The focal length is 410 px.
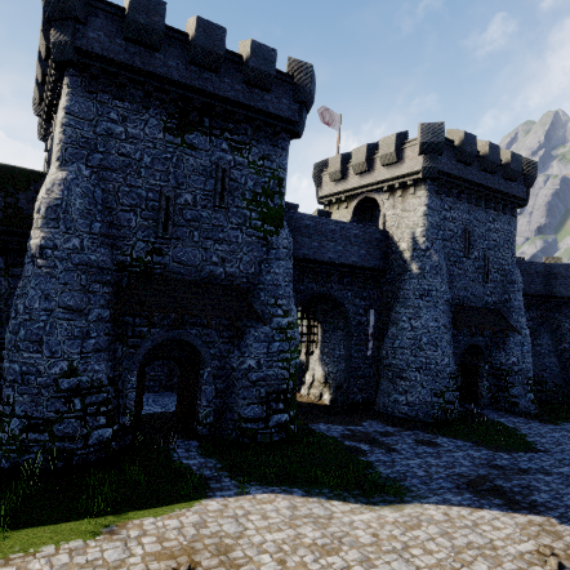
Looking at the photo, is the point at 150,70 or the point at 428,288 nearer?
the point at 150,70

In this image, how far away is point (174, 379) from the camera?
24353 mm

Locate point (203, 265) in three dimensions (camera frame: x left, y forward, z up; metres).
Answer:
(3.48, 17.07, 0.88)

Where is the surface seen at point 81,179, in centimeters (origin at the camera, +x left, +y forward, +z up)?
(731, 1411, 379)

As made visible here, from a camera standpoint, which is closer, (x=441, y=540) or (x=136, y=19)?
(x=441, y=540)

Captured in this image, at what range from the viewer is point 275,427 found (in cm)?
1803

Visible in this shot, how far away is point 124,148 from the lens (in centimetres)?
1515

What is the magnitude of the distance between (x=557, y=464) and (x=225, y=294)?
50.9 ft

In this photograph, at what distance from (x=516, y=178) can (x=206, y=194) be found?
22.6m

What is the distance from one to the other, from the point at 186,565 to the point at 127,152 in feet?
43.6

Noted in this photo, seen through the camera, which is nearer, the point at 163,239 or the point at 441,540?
the point at 441,540

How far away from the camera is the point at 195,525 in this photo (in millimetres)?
10225

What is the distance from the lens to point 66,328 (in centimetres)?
1334

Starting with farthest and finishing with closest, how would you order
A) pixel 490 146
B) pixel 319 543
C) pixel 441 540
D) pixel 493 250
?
1. pixel 493 250
2. pixel 490 146
3. pixel 441 540
4. pixel 319 543

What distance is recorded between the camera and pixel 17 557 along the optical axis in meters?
8.27

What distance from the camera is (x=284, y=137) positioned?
19272 millimetres

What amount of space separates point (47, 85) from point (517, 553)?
73.3 feet

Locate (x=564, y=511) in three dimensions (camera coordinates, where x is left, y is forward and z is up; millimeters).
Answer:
(-8219, 13315, -6667)

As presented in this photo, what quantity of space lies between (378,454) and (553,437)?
11.2 metres

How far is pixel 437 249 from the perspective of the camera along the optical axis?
25.3 meters

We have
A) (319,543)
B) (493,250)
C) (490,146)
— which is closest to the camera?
(319,543)

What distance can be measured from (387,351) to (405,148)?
12618 mm

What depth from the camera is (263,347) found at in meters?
18.0
